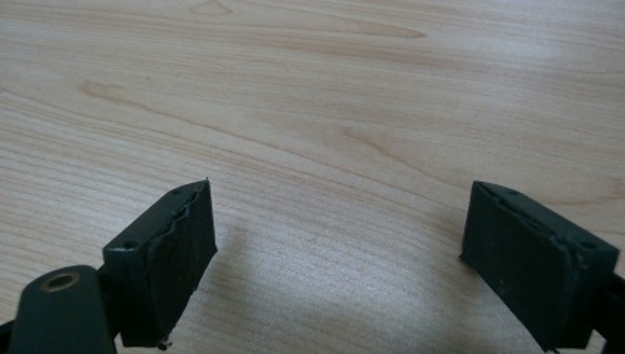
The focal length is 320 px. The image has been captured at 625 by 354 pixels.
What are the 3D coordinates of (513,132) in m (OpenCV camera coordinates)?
(0.077, -0.017, 0.122)

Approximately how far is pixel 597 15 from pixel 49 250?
0.800 feet

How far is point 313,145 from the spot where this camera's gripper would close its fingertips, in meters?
0.02

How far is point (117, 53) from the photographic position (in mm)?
147

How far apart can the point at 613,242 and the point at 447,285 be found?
0.187 feet

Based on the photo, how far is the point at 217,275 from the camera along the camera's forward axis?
4.06 inches

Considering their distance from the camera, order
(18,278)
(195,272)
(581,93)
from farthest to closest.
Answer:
(581,93), (18,278), (195,272)

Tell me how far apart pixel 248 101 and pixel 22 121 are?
0.310ft

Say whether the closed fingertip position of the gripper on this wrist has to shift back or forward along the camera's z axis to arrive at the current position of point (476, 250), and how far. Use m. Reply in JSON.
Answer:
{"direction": "back", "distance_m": 0.024}

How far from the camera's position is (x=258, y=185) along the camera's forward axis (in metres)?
0.12

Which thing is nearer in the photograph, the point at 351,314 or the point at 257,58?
the point at 351,314

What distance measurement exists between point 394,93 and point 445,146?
0.03 metres

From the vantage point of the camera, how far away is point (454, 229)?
0.349ft

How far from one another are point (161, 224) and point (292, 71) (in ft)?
0.30

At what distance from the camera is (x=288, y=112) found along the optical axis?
129mm

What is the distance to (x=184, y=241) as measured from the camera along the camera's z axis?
0.243 ft

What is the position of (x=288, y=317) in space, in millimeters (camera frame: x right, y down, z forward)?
(-7, 43, 97)

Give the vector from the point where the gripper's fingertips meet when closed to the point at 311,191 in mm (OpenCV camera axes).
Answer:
(-9, -1, 2)

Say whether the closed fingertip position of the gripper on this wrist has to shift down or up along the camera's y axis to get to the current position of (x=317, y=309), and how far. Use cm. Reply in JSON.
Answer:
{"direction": "down", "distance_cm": 3.4}

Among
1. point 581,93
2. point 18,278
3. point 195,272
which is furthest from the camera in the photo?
point 581,93

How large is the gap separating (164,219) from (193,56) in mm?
100

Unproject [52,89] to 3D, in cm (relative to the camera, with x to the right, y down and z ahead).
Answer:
(-11.4, -3.8, 13.9)

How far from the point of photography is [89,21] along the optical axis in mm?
156

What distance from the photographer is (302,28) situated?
14.8cm

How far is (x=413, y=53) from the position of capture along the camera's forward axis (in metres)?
0.14

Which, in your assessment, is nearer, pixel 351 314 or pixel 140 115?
pixel 351 314

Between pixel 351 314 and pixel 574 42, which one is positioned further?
pixel 574 42
